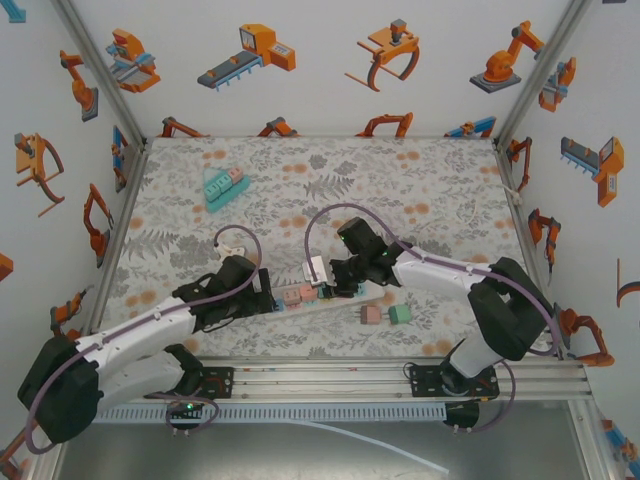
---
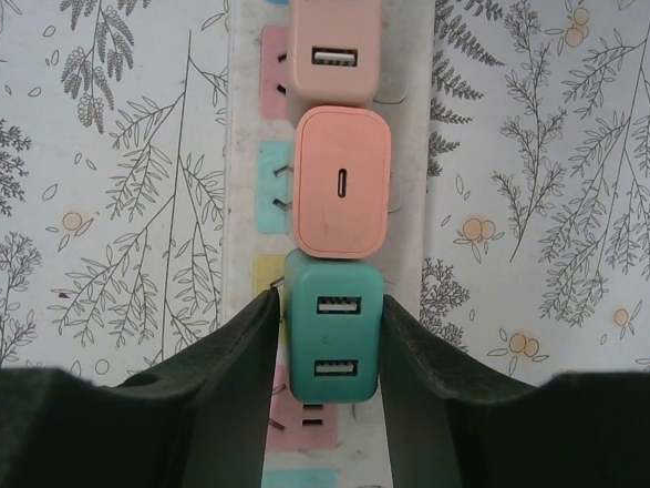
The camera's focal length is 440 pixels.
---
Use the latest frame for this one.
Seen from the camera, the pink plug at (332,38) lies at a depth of 4.6 inches.
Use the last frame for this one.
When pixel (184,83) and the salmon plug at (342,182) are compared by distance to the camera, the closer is the salmon plug at (342,182).
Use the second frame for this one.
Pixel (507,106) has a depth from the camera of 8.1 inches.
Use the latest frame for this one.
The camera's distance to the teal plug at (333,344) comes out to 4.8 inches.
